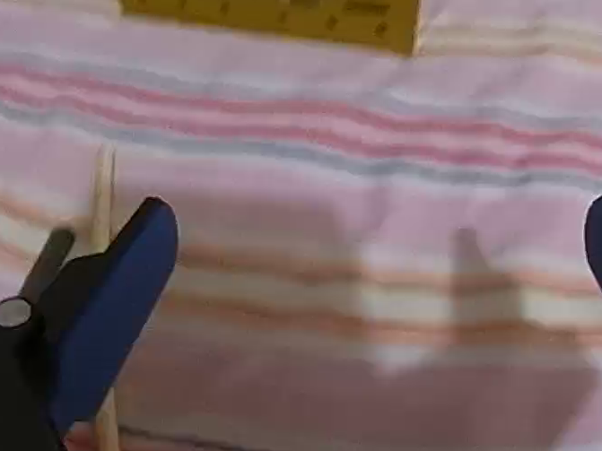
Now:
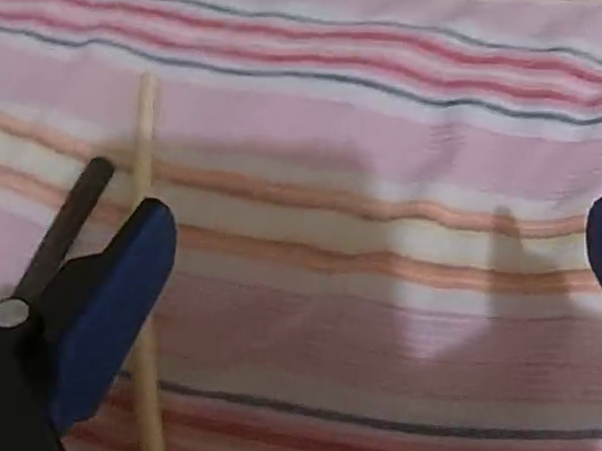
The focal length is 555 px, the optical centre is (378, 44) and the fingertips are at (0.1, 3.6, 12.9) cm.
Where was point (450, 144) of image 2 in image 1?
[385, 207]
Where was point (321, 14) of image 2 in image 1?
[263, 87]
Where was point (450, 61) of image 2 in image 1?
[385, 127]
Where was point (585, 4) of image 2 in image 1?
[521, 61]
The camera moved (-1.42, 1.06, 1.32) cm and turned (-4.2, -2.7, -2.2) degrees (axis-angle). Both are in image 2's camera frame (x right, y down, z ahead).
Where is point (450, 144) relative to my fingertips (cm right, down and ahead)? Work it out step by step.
In image 1: (385, 207)
Lens distortion: small
Without the rotation = (385, 207) rotated by (4.2, 2.7, 2.2) degrees = (405, 165)
Disparity in x = 405 − 450 = -45 px
Pixels from centre = 405 − 378 = 27 px
Depth = (focal length × move right − pixels from centre × move ahead) / disparity = (555 × (-1.42) − 27 × 1.32) / (-45) = (-788.1 − 35.64) / (-45) = -823.74 / (-45) = 18.3 cm
Right of the camera = (x − centre x) × depth / focal length = (450 − 378) × 18.3 / 555 = 2.4 cm
Down from the camera = (y − centre y) × depth / focal length = (144 − 44) × 18.3 / 555 = 3.3 cm
From the fingertips = (right, down, depth) − fingertips = (2.4, 3.3, 18.3) − (0.1, 3.6, 12.9) = (2.3, -0.3, 5.4) cm
Between the fingers? no
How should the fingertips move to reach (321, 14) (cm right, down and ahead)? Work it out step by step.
In image 1: (263, 87)
Lens distortion: too large to triangulate
Depth ≈ 21.4 cm
Right of the camera = (x − centre x) × depth / focal length = (321 − 378) × 21.4 / 555 = -2.2 cm
Down from the camera = (y − centre y) × depth / focal length = (14 − 44) × 21.4 / 555 = -1.2 cm
From the fingertips = (right, down, depth) − fingertips = (-2.2, -1.2, 21.4) − (0.1, 3.6, 12.9) = (-2.3, -4.8, 8.5) cm
Between the fingers? no
